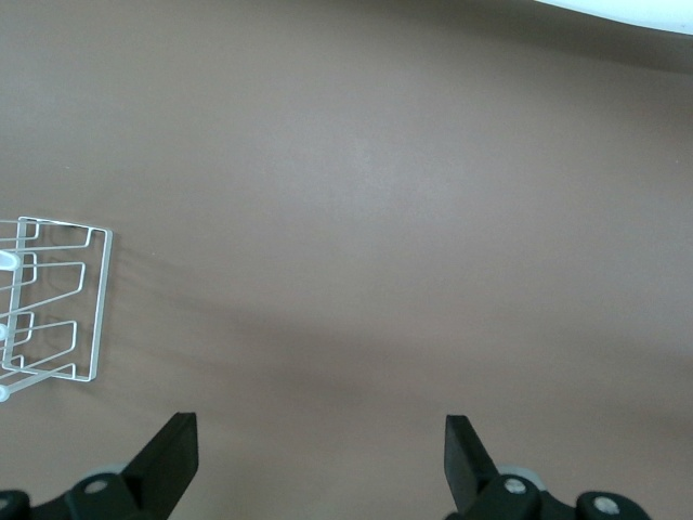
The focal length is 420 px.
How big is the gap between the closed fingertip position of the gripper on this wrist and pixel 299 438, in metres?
0.487

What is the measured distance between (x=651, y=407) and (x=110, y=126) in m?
0.858

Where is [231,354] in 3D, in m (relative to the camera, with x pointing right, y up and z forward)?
(-0.171, -0.130, 0.604)

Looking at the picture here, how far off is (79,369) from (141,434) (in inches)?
5.21

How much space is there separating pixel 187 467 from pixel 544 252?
0.547 metres

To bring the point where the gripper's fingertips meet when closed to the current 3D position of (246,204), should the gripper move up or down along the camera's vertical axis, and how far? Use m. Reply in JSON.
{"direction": "up", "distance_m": 0.147}

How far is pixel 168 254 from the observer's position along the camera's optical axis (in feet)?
1.962

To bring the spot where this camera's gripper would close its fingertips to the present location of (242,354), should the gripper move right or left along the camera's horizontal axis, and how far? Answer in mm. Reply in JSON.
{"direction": "left", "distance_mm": 145}

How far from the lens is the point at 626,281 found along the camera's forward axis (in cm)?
57.4

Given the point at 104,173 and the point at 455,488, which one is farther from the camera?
the point at 104,173

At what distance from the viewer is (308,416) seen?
1.986 ft

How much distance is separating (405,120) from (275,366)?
0.390 m

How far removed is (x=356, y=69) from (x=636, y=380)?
0.580m

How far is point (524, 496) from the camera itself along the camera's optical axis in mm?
100

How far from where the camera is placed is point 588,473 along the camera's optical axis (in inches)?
23.34

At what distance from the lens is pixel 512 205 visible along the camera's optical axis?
1.880 ft

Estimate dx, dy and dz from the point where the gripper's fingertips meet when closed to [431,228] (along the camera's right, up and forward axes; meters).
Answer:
(0.123, 0.113, 0.416)

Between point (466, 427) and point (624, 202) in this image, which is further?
point (624, 202)

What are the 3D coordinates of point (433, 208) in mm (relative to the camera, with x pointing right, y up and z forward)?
(115, 77, 578)

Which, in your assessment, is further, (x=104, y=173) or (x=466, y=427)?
(x=104, y=173)

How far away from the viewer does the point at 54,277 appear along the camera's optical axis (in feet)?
1.987

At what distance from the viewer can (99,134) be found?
0.590m

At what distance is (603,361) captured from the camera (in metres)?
0.582

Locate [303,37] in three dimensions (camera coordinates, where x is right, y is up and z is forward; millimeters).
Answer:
(-63, 310, 569)

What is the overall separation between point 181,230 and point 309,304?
0.211m
